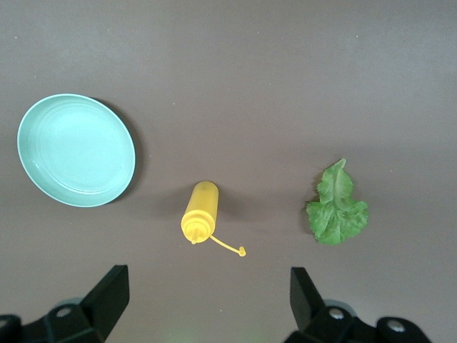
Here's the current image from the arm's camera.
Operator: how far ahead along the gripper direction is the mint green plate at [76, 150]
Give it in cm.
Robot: 33.5 cm or so.
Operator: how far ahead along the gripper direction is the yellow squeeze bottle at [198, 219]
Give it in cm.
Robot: 20.8 cm or so.
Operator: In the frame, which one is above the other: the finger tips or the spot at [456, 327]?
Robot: The finger tips appear above the spot at [456, 327] in the frame.
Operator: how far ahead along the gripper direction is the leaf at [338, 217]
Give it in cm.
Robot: 35.4 cm or so.
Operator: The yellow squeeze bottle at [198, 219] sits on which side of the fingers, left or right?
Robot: Left!
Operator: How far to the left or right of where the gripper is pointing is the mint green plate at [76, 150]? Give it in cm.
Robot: Maybe 25.8 cm left.
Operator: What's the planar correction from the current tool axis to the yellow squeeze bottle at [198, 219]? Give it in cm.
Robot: It's 3.0 cm left and 2.8 cm down.
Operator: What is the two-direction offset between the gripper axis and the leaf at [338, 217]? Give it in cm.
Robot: The gripper should go 22.1 cm right and 6.7 cm down.
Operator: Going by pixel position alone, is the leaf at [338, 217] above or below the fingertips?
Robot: In the photo, the leaf at [338, 217] is above the fingertips.
